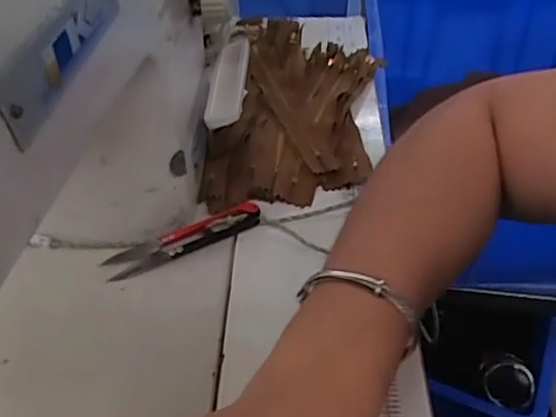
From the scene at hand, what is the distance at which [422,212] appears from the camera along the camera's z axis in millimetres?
324

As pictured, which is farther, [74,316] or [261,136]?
[261,136]

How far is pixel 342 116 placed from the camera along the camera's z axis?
49.4 centimetres

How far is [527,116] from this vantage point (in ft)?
1.094

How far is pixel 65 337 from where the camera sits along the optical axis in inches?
13.79

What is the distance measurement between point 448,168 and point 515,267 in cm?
40.4

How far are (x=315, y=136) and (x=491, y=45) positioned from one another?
64.9 centimetres

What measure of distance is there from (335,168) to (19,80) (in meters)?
0.289

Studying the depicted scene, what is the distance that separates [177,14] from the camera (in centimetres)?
37.0

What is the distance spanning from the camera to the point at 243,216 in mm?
408

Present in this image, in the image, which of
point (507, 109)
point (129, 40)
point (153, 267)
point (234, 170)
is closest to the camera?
point (129, 40)

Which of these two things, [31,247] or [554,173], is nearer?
[554,173]

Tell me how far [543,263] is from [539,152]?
38.9 cm

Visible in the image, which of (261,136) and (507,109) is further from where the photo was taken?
(261,136)

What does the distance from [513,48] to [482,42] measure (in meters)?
0.052

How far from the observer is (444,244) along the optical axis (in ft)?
1.060

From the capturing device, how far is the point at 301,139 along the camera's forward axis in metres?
0.464

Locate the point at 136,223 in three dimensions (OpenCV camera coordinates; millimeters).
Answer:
(-93, 10, 395)

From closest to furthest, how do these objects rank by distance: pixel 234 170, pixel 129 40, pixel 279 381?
pixel 279 381 < pixel 129 40 < pixel 234 170

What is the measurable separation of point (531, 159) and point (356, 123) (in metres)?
0.184

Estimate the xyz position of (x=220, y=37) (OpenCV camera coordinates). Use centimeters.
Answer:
(-4.4, -13.3, 46.7)

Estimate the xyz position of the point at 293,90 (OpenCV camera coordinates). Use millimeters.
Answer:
(13, -100, 512)

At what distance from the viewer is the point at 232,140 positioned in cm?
45.2
